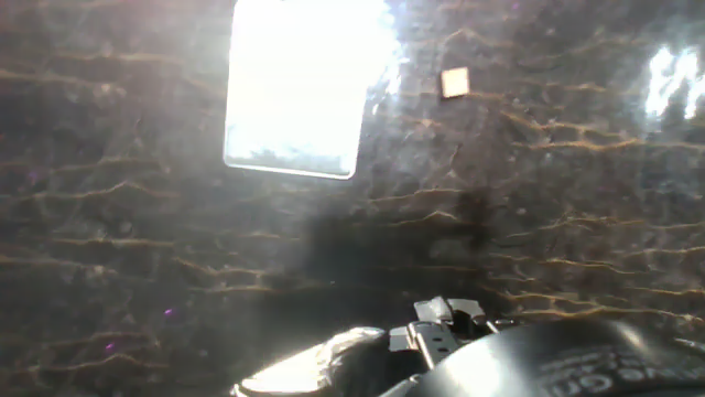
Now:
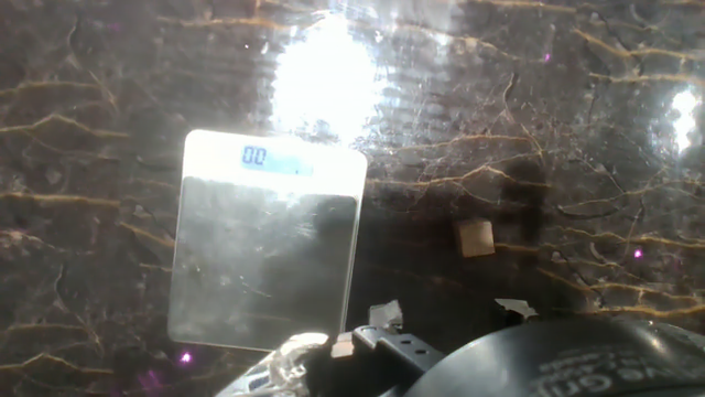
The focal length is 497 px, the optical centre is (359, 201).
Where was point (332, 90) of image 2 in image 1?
[337, 22]
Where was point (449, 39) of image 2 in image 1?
out of view
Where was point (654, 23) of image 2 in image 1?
out of view
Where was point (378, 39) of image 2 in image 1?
out of view
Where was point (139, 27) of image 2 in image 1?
out of view
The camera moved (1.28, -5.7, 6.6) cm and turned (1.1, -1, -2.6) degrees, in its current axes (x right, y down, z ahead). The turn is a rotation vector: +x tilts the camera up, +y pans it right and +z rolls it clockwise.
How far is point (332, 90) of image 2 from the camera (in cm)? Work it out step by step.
In image 1: (337, 22)
Lens distortion: small
With the camera's turn undone = (337, 22) rotated by (-1.1, 1, 2.6) degrees = (354, 32)
Parallax in y = 32 - 90 = -58 px
Pixels from centre = 32 - 201 = -169 px
Depth = (focal length × move down - pixels from centre × move ahead) / parallax = (497 × (-5.7) - (-169) × 6.6) / (-58) = (-2832.9 - (-1115.4)) / (-58) = -1717.5 / (-58) = 29.6 cm
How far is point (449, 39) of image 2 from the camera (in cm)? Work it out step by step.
In image 1: out of view, so can't triangulate
Depth ≈ 29.8 cm
